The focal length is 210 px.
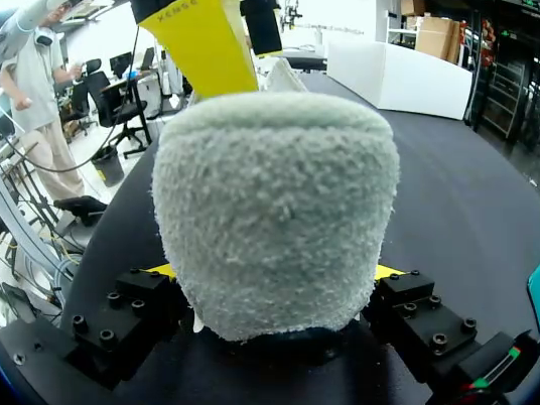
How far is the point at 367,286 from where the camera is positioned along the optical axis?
62mm

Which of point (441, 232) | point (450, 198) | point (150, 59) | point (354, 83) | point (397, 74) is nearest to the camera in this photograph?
point (441, 232)

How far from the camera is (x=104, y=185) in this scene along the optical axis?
1.481 m

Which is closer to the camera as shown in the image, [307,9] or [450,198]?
[450,198]

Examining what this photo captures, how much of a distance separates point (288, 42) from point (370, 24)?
6.288 ft

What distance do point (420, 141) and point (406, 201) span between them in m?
0.169

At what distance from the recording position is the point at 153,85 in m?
1.895

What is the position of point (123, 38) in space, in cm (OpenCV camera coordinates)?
(-302.3, -318.6, 252.7)

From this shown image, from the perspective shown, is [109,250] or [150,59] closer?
[109,250]

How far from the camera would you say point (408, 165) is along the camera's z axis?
0.212m

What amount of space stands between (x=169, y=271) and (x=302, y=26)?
4.162 meters

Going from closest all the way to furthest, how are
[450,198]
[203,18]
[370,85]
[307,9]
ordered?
[203,18] → [450,198] → [370,85] → [307,9]

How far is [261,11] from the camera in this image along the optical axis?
10.1cm

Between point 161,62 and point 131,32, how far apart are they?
2.789 m

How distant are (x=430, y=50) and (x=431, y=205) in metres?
3.576

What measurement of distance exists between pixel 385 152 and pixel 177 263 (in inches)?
2.53

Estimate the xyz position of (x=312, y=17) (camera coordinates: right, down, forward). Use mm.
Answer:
(767, -3385, 2767)

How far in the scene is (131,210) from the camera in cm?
17.5

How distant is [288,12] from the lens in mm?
1106

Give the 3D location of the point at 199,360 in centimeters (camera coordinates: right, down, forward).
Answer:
(-3.8, 8.6, 8.7)

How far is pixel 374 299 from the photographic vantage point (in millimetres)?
77

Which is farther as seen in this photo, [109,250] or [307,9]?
[307,9]

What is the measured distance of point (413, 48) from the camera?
267.2cm
